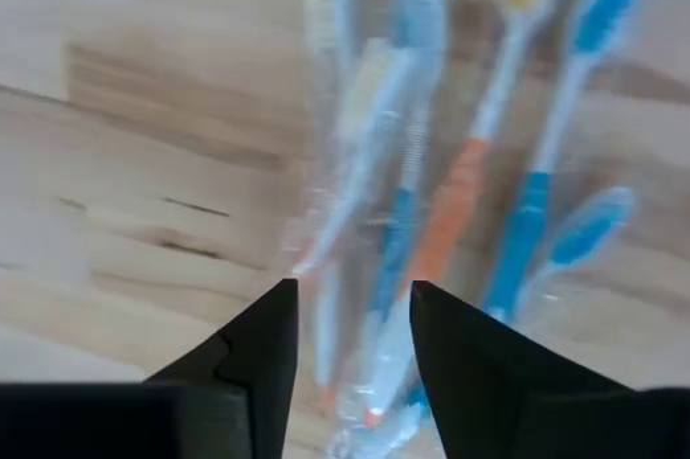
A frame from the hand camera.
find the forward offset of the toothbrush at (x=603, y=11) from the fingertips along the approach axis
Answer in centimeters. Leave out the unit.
3.3

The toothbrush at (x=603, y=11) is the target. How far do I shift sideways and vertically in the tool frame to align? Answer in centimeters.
6.8 right and 6.9 up

